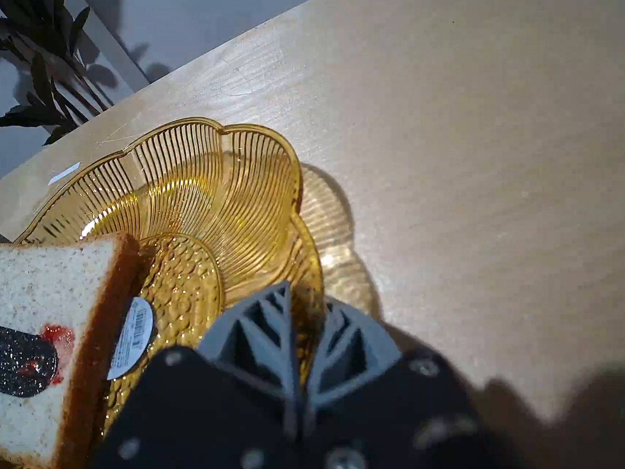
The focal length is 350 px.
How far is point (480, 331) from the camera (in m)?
0.102
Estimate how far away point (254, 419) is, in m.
0.061
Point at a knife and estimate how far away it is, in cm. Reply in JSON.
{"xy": [7, 361], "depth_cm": 14.0}
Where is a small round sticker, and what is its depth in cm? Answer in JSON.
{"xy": [140, 318], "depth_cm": 16.0}
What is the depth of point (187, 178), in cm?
19.4
